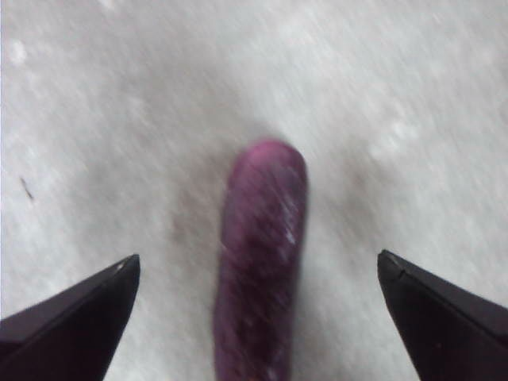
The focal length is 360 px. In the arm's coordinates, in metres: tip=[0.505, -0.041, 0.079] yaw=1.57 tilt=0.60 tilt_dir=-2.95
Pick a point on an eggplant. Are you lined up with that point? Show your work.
Eggplant: at (260, 253)
Going straight down, the gripper lands at: (268, 265)
Gap right in the image ≈ -0.003 m
Gap up in the image ≈ 0.006 m
Image right, in the arm's axes = (cos(yaw), sin(yaw)) = (cos(1.57), sin(1.57)) = (0.001, 1.000)
Image up, in the arm's axes = (-sin(yaw), cos(yaw)) = (-1.000, 0.001)
Move = gap right × image right + gap up × image up = -0.003 × (0.001, 1.000) + 0.006 × (-1.000, 0.001) = (-0.006, -0.003) m
Target = tip + move = (0.505, -0.041) + (-0.006, -0.003) = (0.499, -0.044) m
Distance to move = √((-0.006)² + (-0.003)²) = 0.007 m
Lined up (within 0.02 m)? 0.007 < 0.02, so yes
